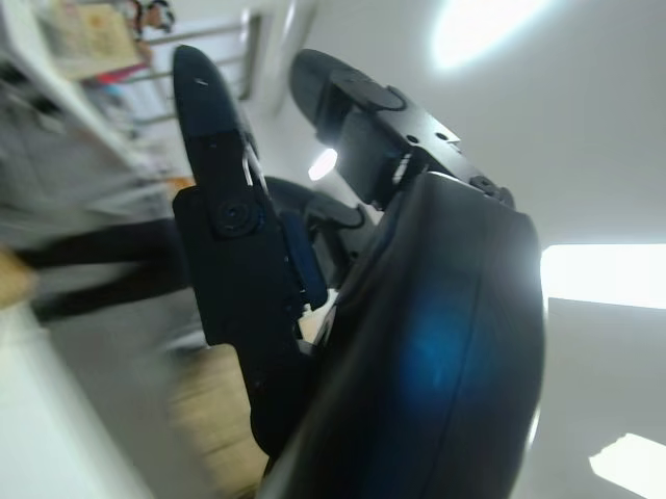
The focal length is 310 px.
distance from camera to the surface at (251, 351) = 7.0 centimeters
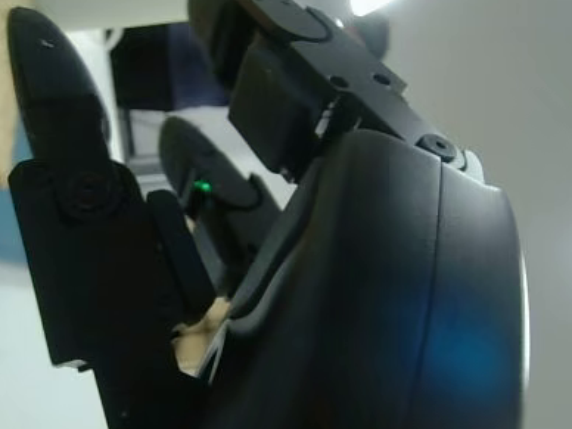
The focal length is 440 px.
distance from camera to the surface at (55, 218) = 7.2 centimeters
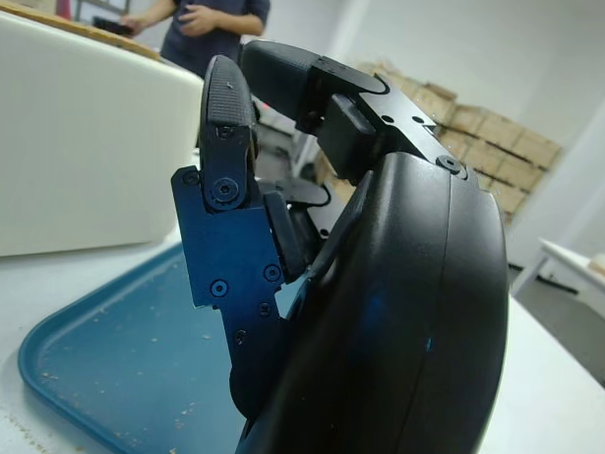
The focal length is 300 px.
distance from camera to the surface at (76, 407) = 14.2 centimeters
